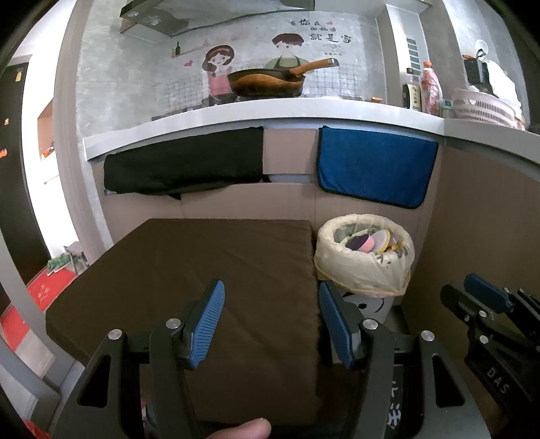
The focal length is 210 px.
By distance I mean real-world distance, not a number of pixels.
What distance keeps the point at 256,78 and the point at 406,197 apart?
2.033 ft

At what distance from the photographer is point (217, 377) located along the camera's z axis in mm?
203

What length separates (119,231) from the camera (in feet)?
2.54

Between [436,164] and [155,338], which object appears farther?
[436,164]

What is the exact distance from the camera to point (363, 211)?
0.57 meters

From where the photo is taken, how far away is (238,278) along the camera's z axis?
387mm

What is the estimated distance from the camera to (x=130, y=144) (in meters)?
0.58

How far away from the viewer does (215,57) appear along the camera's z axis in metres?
0.85

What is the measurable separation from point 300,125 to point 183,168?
36.1 cm

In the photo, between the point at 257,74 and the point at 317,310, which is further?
the point at 257,74

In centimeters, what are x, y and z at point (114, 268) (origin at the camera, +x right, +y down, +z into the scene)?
(-39.1, 10.1, 40.3)

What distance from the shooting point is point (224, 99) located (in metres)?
0.97

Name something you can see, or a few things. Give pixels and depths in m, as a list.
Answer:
- table (189,270): 0.409 m
- grey counter (236,115): 0.483 m

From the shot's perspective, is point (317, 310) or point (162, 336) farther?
point (317, 310)

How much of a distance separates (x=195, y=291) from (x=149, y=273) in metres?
0.14

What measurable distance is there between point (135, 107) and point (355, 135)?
1.15 metres

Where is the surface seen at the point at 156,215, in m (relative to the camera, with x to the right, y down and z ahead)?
(-0.431, -0.046, 0.696)

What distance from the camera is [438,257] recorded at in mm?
491
